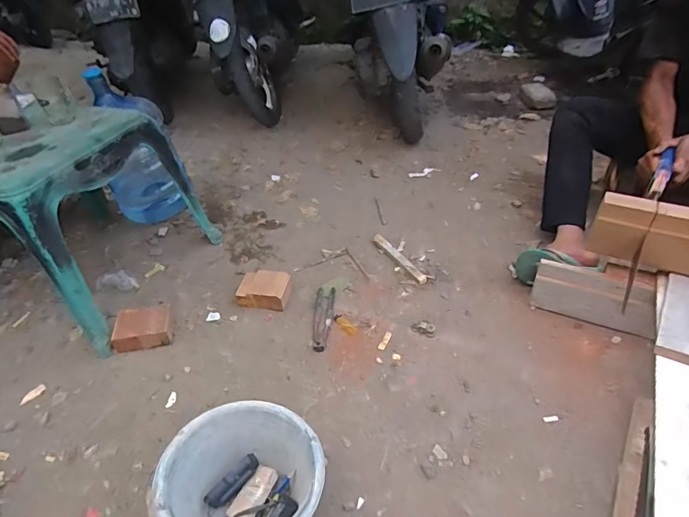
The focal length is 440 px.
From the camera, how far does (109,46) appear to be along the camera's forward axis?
65.89 inches

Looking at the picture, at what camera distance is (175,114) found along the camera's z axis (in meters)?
2.030

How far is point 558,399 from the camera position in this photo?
0.910m

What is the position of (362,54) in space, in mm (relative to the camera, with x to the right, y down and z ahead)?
(63, -744, 1632)

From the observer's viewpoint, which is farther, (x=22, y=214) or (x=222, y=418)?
(x=22, y=214)

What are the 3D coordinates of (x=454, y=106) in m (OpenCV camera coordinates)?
(0.473, -0.654, 1.927)

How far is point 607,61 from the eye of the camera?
1.520 meters

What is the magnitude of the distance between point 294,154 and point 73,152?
0.879m

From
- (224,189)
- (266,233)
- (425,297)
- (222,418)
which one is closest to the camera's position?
(222,418)

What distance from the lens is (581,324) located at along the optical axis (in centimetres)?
102.4

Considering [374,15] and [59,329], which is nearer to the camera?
[59,329]

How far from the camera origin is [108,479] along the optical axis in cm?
82.1

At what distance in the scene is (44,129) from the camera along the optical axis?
41.08 inches

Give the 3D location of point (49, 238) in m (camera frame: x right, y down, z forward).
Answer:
(-0.620, -0.041, 0.906)

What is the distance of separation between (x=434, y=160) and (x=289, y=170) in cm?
53.6

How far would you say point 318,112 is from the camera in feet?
6.540

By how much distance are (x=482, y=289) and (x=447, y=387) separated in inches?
12.24

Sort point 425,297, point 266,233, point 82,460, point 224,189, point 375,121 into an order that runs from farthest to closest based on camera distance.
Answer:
point 375,121
point 224,189
point 266,233
point 425,297
point 82,460

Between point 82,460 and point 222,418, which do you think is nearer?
point 222,418

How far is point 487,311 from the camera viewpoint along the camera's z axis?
3.590 ft

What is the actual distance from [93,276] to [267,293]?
0.553 metres

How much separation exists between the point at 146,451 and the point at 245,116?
70.09 inches

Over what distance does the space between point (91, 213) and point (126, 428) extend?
2.942 ft
